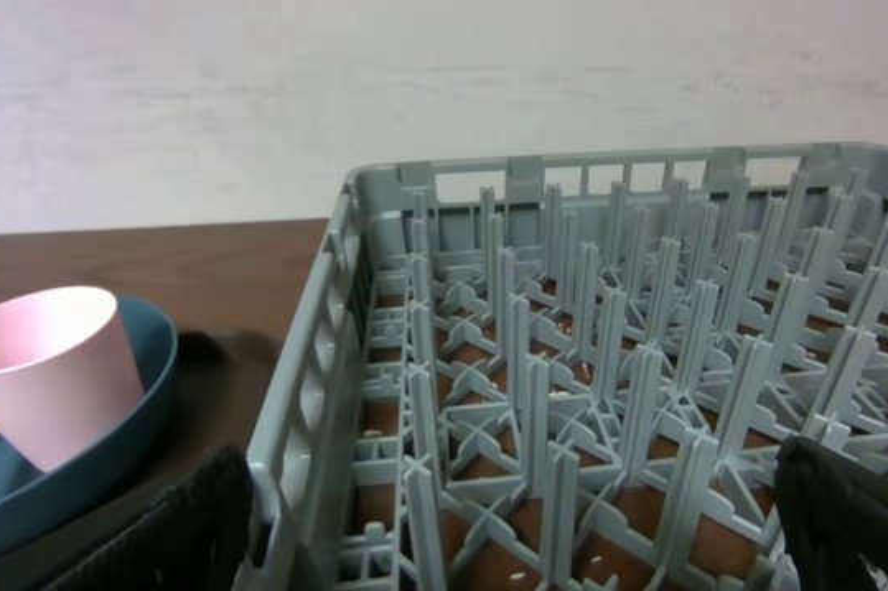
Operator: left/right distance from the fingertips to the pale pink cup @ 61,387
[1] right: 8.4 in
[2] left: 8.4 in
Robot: 2
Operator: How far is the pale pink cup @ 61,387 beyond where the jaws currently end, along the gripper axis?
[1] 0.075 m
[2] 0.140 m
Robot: 2
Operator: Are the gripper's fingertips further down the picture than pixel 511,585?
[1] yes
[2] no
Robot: 2
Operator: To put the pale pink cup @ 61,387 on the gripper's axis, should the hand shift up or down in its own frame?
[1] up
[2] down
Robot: 2
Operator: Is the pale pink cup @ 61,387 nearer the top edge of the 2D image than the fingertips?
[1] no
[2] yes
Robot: 2
